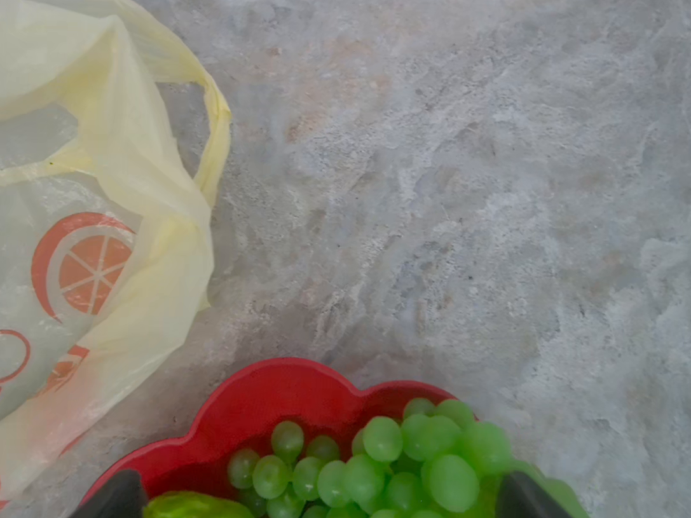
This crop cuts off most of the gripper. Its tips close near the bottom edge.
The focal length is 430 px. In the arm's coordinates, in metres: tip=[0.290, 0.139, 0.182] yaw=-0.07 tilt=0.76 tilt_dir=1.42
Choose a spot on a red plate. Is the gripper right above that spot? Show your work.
Red plate: pixel (278, 389)
Going straight down, the gripper lands at: (306, 432)
Gap right in the image ≈ -0.017 m
Gap up in the image ≈ 0.021 m
Image right, in the arm's axes = (cos(yaw), sin(yaw)) = (cos(-0.07), sin(-0.07)) = (0.998, -0.070)
Image up, in the arm's axes = (-sin(yaw), cos(yaw)) = (0.070, 0.998)
Move = gap right × image right + gap up × image up = -0.017 × (0.998, -0.070) + 0.021 × (0.070, 0.998) = (-0.015, 0.022) m
New position = tip + move = (0.290, 0.139) + (-0.015, 0.022) = (0.275, 0.161) m
Distance to move = √((-0.015)² + 0.022²) = 0.027 m
Lined up (within 0.02 m)? 0.027 ≥ 0.02, so no
